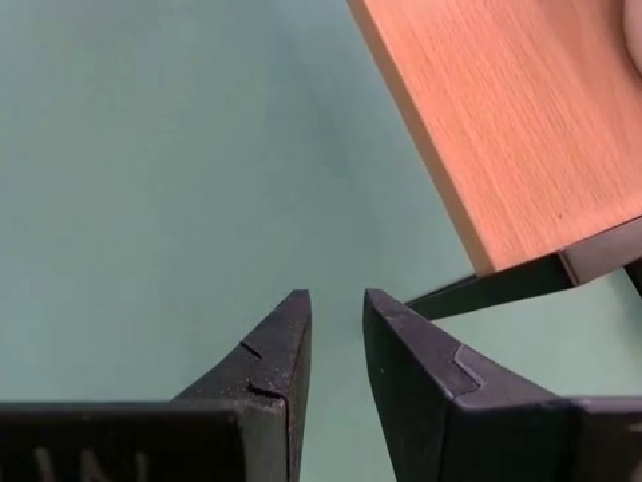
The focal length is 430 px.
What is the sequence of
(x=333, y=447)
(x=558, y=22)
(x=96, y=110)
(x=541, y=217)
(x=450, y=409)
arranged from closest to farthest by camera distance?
(x=450, y=409), (x=541, y=217), (x=558, y=22), (x=333, y=447), (x=96, y=110)

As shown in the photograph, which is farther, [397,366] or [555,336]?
[555,336]

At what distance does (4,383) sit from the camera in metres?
0.246

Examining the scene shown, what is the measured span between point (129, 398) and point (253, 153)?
7.07 inches

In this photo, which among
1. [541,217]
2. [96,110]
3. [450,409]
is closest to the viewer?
[450,409]

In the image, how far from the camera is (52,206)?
0.276 meters

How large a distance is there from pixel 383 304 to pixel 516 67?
13.6cm

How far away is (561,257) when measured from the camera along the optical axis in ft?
0.396

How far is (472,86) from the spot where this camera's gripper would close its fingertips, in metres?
0.115

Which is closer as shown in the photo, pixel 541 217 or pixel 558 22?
pixel 541 217

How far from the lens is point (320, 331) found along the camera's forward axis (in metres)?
0.287

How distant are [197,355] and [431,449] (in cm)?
22.5

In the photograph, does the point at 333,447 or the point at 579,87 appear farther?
the point at 333,447

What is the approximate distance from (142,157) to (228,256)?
9.2 centimetres

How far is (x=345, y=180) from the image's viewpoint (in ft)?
1.045

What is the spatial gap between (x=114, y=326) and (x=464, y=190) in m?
0.221

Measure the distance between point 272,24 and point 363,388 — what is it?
28.1 centimetres

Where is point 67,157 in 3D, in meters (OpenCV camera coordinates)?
(-0.171, -0.056, 0.286)

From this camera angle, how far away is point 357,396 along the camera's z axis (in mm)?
280

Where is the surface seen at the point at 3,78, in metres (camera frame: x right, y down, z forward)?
(-0.221, -0.113, 0.293)

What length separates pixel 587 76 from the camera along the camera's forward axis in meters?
0.184

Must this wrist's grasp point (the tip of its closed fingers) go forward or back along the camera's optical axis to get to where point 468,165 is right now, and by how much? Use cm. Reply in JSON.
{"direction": "forward", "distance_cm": 5.4}

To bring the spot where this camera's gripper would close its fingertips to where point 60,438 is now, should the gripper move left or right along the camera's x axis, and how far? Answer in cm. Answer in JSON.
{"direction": "left", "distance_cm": 2.7}

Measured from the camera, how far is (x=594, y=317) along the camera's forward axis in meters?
0.325

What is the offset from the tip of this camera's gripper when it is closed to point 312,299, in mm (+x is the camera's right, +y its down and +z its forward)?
(-13, 20, 182)

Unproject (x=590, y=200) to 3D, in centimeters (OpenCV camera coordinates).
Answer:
(10.3, -1.6, 16.9)

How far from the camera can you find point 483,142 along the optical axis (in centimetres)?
16.7
